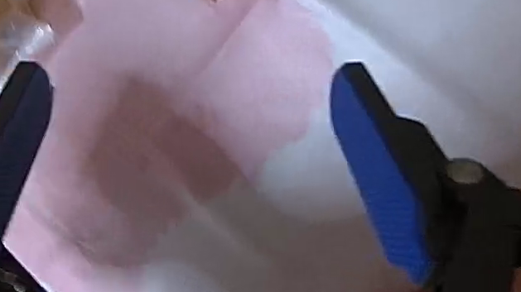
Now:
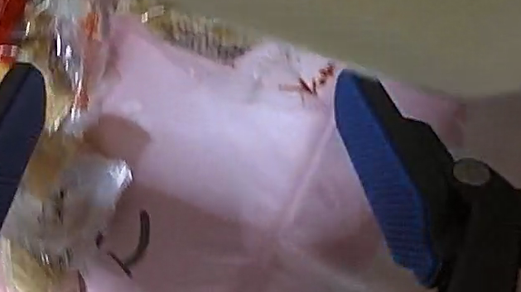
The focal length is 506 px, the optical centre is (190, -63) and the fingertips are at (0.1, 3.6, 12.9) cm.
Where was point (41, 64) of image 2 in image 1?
out of view
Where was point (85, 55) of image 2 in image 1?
out of view
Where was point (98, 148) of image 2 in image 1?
[36, 12]
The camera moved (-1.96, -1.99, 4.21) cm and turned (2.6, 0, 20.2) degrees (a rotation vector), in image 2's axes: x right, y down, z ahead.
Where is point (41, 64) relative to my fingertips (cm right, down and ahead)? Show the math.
In image 1: out of view, so can't triangulate
Depth ≈ 19.1 cm
Right of the camera ≈ -5.9 cm
Down from the camera ≈ 5.1 cm
From the fingertips = (right, down, depth) - fingertips = (-5.9, 5.1, 19.1) - (0.1, 3.6, 12.9) = (-6.0, 1.5, 6.2) cm
Between the fingers? no
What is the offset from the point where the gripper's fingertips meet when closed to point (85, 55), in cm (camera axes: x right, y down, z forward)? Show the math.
In image 1: out of view, so can't triangulate
Depth ≈ 19.1 cm
Right of the camera ≈ -4.1 cm
Down from the camera ≈ 4.6 cm
From the fingertips = (right, down, depth) - fingertips = (-4.1, 4.6, 19.1) - (0.1, 3.6, 12.9) = (-4.2, 1.0, 6.2) cm
Between the fingers? no
